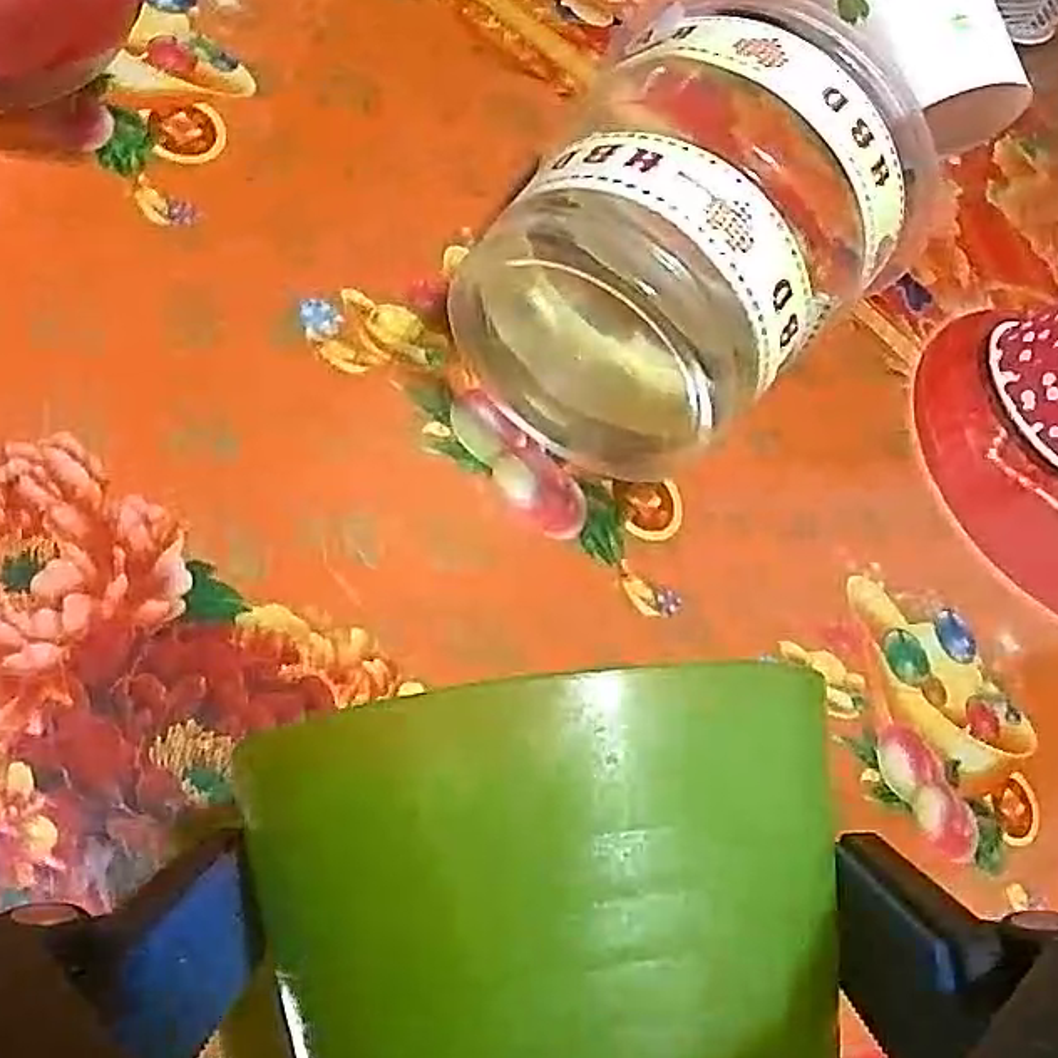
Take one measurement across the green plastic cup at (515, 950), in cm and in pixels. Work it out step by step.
Actual size ≈ 5.7 cm
Endpoints: (276, 960), (834, 937)
Size in pixels = √((834 - 276)² + (960 - 937)²) = 558 px
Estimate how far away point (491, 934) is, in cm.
11.2
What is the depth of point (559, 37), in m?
0.292
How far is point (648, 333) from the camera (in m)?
0.191
